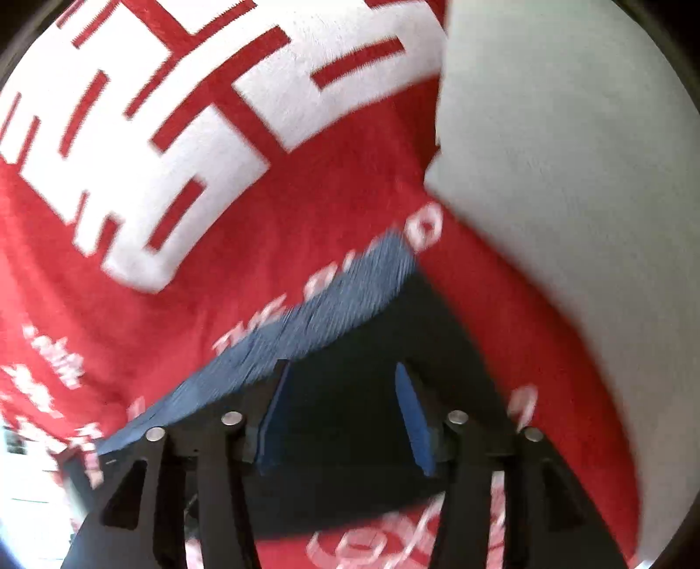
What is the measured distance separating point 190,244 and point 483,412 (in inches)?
9.72

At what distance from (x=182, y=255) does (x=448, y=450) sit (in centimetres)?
24.3

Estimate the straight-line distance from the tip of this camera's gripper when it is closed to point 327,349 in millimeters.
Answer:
43

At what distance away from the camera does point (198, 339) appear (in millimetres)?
254

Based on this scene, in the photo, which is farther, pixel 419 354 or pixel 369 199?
pixel 369 199

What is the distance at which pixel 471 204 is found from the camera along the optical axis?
5.64 inches

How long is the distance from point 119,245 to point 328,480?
0.810 feet

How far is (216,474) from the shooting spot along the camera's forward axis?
0.172 feet

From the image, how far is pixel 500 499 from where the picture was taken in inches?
3.61

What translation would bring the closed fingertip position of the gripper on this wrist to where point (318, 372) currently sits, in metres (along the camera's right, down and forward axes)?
(-0.017, 0.011, 0.036)

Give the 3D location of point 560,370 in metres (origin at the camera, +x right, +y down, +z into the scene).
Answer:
(0.113, 0.038, 0.104)

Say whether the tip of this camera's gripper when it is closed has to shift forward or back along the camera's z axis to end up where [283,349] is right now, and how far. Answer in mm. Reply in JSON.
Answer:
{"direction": "forward", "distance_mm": 57}

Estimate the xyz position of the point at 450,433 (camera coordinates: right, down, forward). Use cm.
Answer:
(3.3, 4.2, 7.2)

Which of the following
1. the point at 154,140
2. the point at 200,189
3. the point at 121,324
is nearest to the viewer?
the point at 154,140

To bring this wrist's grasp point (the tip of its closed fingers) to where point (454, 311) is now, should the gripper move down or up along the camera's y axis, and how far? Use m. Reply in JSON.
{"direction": "up", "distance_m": 0.029}

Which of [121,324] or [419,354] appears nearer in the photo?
[419,354]

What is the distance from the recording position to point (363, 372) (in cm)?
15.3

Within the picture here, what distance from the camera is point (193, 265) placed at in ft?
0.731

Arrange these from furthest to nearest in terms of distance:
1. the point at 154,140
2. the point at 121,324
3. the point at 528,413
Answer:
the point at 121,324, the point at 154,140, the point at 528,413

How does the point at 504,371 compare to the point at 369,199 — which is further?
the point at 369,199

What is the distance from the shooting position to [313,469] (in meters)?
0.142

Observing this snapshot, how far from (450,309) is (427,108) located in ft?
0.493

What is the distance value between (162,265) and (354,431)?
215 millimetres

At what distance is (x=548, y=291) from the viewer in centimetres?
11.5

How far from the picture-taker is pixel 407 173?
0.633 feet

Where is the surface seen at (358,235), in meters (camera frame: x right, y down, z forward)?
(0.010, -0.046, 0.196)

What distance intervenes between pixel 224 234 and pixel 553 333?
248mm
